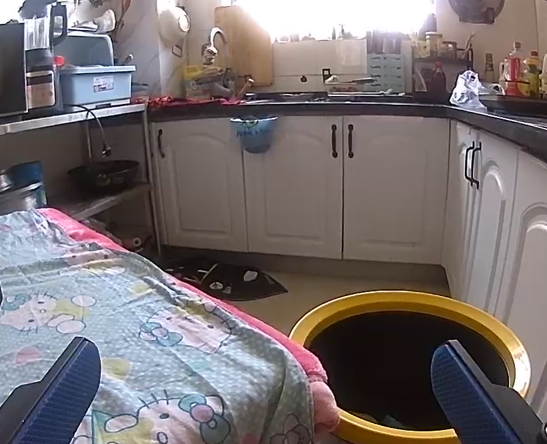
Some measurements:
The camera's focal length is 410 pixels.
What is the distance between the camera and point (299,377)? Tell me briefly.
Approximately 0.304 metres.
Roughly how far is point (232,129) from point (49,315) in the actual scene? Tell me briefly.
It comes to 1.311 metres.
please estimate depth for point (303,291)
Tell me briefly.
Depth: 1.625 metres.
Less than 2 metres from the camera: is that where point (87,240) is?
Yes
